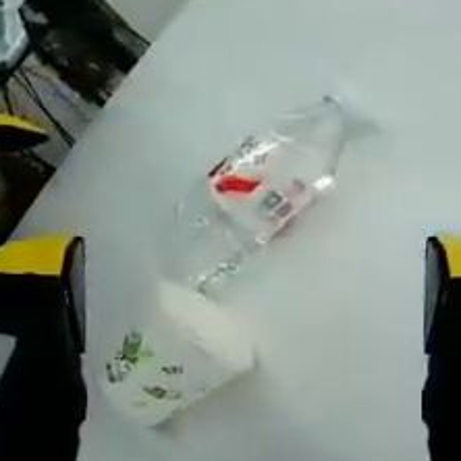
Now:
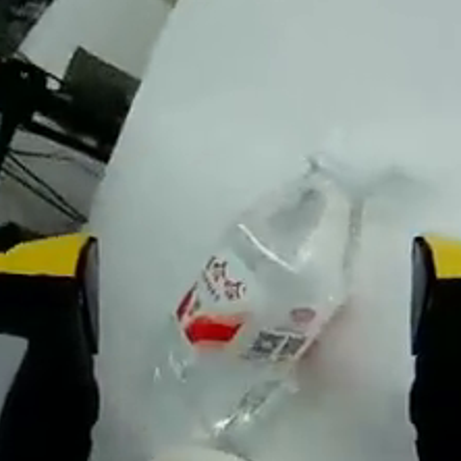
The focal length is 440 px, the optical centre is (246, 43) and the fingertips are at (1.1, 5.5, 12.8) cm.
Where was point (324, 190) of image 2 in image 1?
[330, 116]
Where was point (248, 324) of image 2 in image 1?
[264, 183]
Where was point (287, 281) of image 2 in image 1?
[298, 161]
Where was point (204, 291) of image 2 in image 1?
[236, 160]
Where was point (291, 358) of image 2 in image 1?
[278, 222]
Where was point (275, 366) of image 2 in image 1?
[268, 224]
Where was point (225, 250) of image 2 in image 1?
[260, 132]
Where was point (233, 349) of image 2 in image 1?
[249, 201]
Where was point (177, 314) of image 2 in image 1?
[209, 175]
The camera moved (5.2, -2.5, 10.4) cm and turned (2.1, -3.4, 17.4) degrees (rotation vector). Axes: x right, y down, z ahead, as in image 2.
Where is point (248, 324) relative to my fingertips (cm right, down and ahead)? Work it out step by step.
Match in image 1: (264, 183)
Lens distortion: too large to triangulate
Depth ≈ 14.4 cm
Right of the camera ≈ 0.1 cm
Down from the camera ≈ 10.9 cm
From the fingertips = (right, down, depth) - fingertips = (0.1, 10.9, 14.4) - (1.1, 5.5, 12.8) = (-1.0, 5.4, 1.6) cm
Between the fingers? no
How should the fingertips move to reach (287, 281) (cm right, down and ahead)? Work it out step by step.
Match in image 1: (298, 161)
Lens distortion: too large to triangulate
Depth ≈ 15.0 cm
Right of the camera ≈ 1.6 cm
Down from the camera ≈ 9.1 cm
From the fingertips = (right, down, depth) - fingertips = (1.6, 9.1, 15.0) - (1.1, 5.5, 12.8) = (0.5, 3.6, 2.2) cm
Between the fingers? no
